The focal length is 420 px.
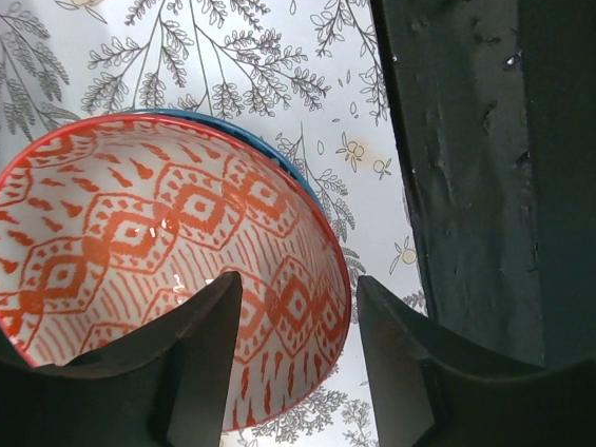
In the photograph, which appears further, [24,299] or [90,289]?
[90,289]

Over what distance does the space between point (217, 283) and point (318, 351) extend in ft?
0.146

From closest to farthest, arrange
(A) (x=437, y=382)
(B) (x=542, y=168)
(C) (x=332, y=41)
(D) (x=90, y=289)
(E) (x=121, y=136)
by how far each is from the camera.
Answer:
(A) (x=437, y=382) → (E) (x=121, y=136) → (D) (x=90, y=289) → (C) (x=332, y=41) → (B) (x=542, y=168)

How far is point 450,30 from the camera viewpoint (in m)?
0.192

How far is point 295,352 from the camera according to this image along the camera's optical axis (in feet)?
0.504

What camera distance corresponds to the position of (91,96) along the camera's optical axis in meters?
0.177

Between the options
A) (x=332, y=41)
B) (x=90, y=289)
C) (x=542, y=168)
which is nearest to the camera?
(x=90, y=289)

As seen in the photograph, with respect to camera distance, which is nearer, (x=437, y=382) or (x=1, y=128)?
(x=437, y=382)

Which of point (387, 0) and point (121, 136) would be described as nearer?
point (121, 136)

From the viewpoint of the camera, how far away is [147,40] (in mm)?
174

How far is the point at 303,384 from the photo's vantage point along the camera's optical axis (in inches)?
5.70

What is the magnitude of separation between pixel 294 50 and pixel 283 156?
47mm

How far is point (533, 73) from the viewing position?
0.660ft

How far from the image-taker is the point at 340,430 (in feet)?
0.809

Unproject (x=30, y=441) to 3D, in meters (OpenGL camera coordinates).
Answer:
(-0.027, -0.022, -0.041)

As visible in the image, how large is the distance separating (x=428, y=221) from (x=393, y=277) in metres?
0.035

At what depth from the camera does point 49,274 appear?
147 millimetres

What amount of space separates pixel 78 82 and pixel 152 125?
7.7 cm

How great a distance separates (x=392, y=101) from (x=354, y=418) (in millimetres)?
182

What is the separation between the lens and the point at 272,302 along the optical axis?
0.547 ft

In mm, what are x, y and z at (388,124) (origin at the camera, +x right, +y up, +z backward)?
(43, 47, -198)

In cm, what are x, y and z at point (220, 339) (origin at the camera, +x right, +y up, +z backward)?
(-2.1, -3.2, -11.5)

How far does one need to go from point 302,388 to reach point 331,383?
3.91 inches
